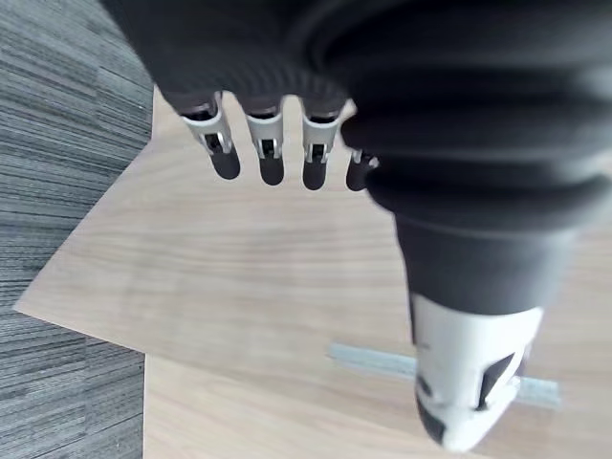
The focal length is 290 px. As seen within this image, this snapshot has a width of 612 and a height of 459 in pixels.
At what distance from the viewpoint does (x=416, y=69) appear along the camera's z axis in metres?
0.039

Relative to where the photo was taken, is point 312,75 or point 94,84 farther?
point 94,84

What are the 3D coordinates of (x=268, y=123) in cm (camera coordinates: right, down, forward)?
(-2.0, -4.9, 12.6)

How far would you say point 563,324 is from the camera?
138mm

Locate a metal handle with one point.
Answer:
(382,361)

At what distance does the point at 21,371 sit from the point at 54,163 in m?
0.378

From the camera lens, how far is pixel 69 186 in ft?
1.850

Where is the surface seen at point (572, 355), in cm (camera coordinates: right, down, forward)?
(12.0, 5.5, 13.2)

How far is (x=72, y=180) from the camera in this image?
56.8cm

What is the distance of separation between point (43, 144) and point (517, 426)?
0.761 meters

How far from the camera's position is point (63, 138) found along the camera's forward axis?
55.9 cm

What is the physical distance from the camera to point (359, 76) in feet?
0.144

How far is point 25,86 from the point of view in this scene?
0.514 m

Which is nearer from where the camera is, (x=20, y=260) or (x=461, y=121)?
(x=461, y=121)

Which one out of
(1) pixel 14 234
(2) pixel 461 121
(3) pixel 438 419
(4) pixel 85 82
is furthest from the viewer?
(4) pixel 85 82

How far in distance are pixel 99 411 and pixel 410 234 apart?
2.591 feet

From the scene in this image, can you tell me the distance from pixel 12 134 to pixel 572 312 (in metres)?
0.772

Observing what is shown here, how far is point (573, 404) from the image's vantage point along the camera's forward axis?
12.5 cm
